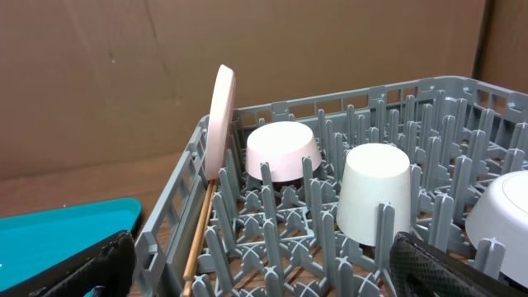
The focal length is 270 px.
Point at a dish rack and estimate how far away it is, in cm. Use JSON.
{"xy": [451, 119], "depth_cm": 41.6}
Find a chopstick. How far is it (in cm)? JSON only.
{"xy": [195, 252], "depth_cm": 29.3}
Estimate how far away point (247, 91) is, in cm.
58.3
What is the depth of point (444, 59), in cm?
57.6
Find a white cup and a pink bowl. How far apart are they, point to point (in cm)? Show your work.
White cup: at (376, 177), depth ≈ 23.8 cm
Pink bowl: at (281, 143), depth ≈ 37.8 cm
Difference across the image ≈ 8.1 cm
Depth difference = 37.8 - 23.8 = 14.0 cm
Total distance = √(difference across the image² + depth difference²) = √(8.1² + 14.0²) = 16.2 cm
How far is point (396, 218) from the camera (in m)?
0.252
